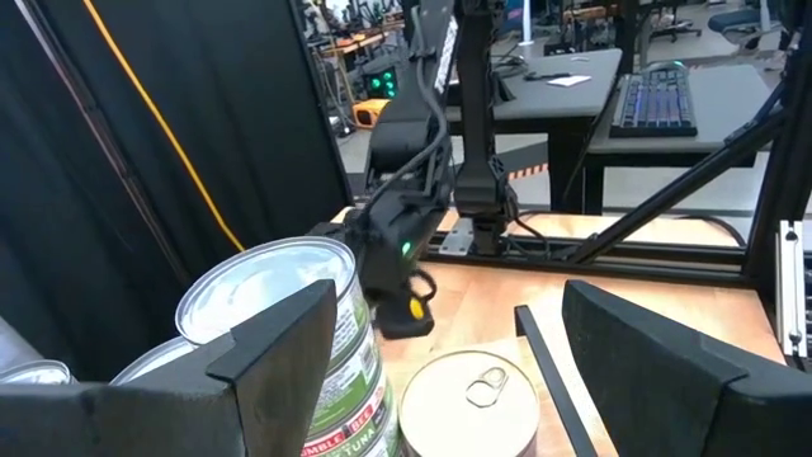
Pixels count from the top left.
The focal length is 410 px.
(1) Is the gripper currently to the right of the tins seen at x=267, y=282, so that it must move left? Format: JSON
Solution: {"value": true}
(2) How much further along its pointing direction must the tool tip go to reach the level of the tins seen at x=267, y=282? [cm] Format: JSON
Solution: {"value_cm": 8.2}
